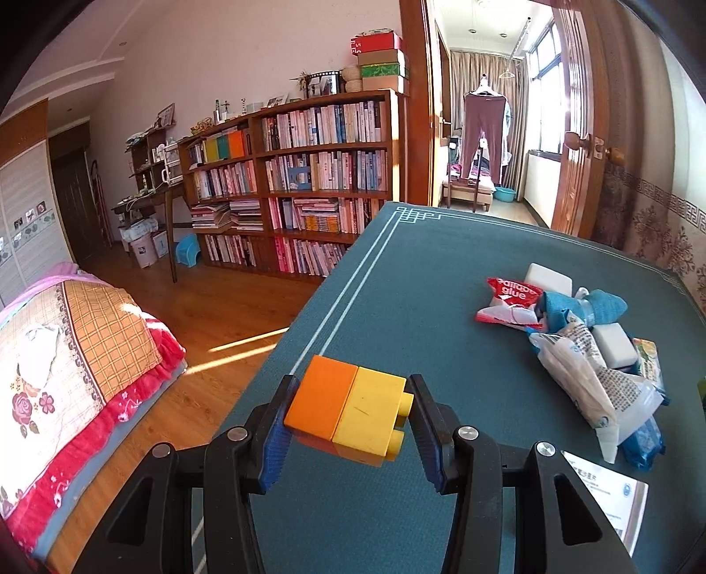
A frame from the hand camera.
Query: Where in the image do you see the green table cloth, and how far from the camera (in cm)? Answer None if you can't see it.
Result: (441, 274), 31.9 centimetres
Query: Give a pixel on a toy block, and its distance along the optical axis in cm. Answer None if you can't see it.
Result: (349, 409), 9.1 centimetres
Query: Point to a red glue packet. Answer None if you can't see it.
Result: (510, 300)
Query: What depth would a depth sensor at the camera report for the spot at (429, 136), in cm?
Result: 113.7 centimetres
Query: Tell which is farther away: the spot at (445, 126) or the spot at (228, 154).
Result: The spot at (445, 126)
